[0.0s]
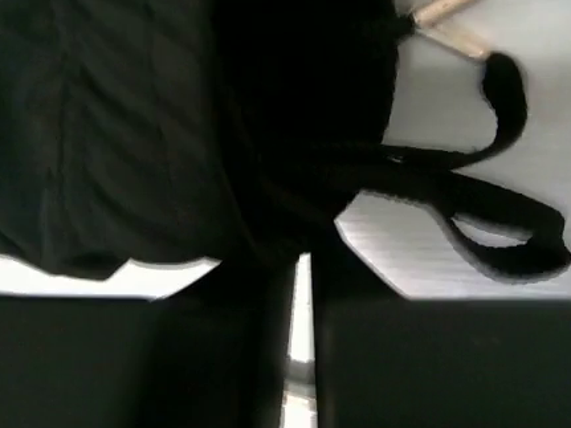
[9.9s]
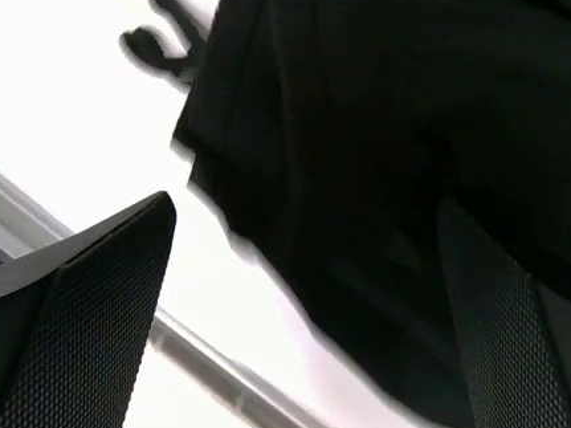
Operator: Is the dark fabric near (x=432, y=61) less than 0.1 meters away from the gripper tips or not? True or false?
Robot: True
